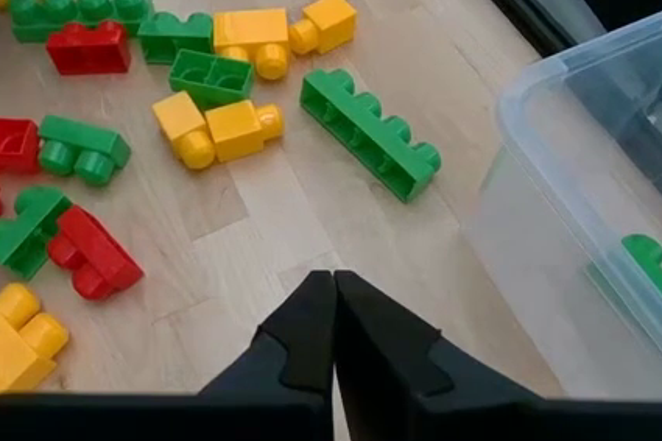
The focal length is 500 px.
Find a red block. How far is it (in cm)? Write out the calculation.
Pixel: (86, 251)
Edges: (58, 222), (119, 291)
Apparent size = √((119 - 58)² + (291 - 222)²) = 92 px
Real size ≈ 6.6 cm
Distance = focal length × real size / apparent size = 500 × 6.6 / 92 = 35.9 cm
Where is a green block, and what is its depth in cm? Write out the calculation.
Pixel: (404, 164)
Edges: (310, 72), (427, 183)
Apparent size = √((427 - 310)² + (183 - 72)²) = 161 px
Real size ≈ 13.0 cm
Distance = focal length × real size / apparent size = 500 × 13.0 / 161 = 40.4 cm
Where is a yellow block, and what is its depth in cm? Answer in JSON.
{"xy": [2, 338], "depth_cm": 31.8}
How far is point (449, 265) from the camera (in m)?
0.366
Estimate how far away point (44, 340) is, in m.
0.323
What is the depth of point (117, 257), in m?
0.341
